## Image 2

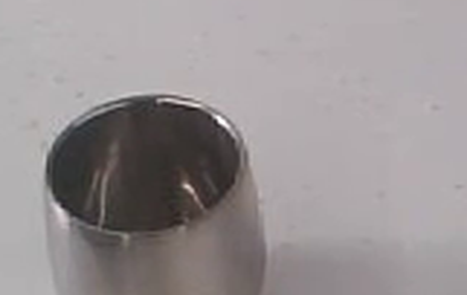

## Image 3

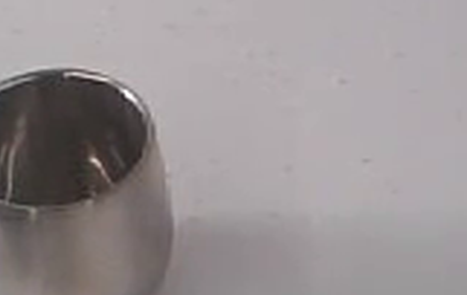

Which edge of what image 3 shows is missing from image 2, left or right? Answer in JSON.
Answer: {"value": "right"}
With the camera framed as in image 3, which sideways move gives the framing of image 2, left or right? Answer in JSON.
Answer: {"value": "left"}
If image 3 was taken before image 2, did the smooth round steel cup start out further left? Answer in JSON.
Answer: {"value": "yes"}
